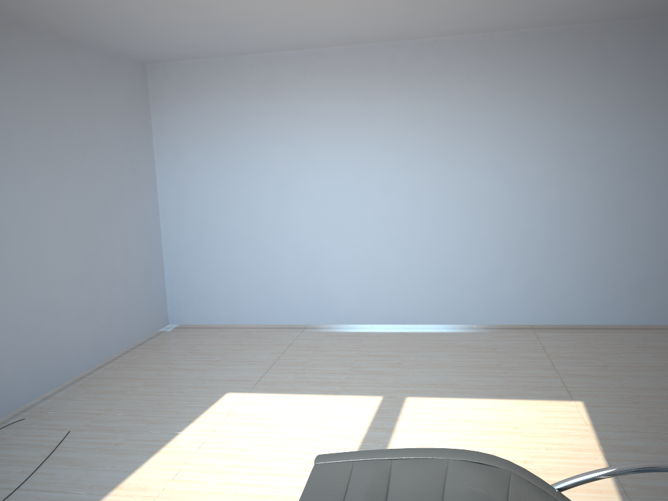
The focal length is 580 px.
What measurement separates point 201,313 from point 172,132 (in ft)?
6.67

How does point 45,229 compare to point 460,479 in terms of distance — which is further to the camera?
point 45,229

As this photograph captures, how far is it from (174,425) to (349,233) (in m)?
2.84

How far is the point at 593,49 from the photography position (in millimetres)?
5439

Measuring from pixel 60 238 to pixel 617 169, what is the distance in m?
5.08

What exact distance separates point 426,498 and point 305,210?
4650mm

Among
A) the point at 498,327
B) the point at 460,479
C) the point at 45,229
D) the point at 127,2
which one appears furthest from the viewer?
the point at 498,327

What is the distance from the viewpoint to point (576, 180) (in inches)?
221

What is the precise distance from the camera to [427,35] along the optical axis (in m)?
5.59

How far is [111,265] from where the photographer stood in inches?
217

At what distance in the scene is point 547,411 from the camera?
3871mm

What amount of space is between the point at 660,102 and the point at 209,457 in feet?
16.4

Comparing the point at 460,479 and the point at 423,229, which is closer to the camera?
the point at 460,479

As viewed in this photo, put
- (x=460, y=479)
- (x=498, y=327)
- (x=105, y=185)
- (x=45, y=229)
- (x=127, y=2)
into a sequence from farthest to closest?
(x=498, y=327) → (x=105, y=185) → (x=45, y=229) → (x=127, y=2) → (x=460, y=479)

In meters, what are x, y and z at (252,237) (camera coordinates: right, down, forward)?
(-0.89, -0.15, 6.31)

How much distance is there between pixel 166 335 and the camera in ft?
20.7

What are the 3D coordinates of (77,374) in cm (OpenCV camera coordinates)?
(-220, 107, 498)

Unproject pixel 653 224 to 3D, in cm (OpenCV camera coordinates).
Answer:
(307, -25, 555)

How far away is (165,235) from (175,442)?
3.26 m

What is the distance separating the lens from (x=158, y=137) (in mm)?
6355

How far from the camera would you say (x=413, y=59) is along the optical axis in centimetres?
575

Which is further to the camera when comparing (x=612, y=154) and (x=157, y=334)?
(x=157, y=334)

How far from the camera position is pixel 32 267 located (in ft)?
14.6
